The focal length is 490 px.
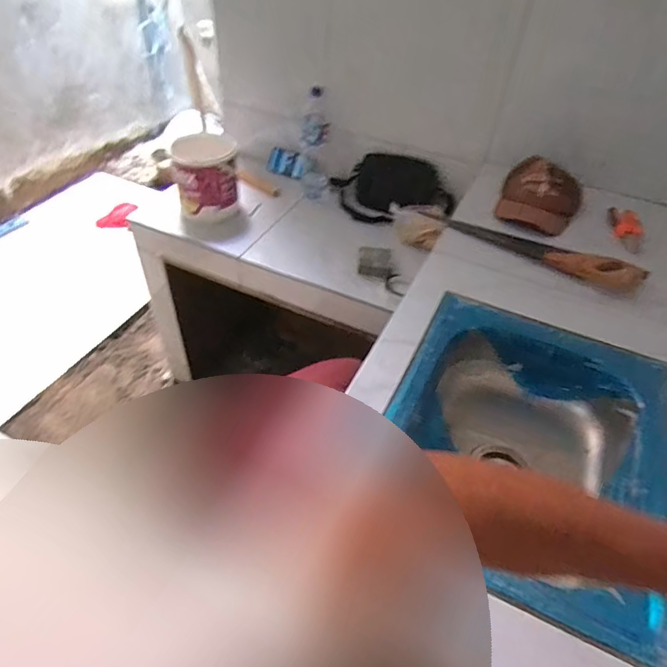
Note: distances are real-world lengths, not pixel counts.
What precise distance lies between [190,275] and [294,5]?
2.969ft

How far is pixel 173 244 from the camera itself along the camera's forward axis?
4.767ft

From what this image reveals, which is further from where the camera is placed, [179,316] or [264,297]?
[179,316]

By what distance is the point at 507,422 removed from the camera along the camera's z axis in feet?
2.945

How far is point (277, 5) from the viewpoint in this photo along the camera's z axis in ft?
4.937

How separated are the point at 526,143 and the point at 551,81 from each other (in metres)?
0.159

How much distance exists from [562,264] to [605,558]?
2.681ft

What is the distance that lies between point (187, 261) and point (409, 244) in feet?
2.233

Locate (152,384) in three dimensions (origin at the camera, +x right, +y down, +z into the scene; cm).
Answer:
(-73.0, 20.6, 196.0)

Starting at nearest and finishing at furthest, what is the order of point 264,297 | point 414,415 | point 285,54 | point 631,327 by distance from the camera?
1. point 414,415
2. point 631,327
3. point 264,297
4. point 285,54

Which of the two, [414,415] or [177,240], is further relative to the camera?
[177,240]

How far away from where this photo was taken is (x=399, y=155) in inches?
60.12

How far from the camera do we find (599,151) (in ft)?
4.265

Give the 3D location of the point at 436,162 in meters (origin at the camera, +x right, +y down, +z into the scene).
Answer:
(0.316, -0.525, 1.489)

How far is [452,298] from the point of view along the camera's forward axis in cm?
93.0

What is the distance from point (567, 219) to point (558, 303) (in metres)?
0.288

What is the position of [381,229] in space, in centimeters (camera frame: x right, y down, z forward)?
(13.8, -29.9, 140.1)

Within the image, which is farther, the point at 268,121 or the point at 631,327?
the point at 268,121

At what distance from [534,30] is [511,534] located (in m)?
1.340

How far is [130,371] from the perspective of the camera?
2.029 meters

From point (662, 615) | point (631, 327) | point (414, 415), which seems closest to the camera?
point (662, 615)

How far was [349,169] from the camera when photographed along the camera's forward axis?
159.0 centimetres

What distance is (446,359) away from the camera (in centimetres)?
88.0
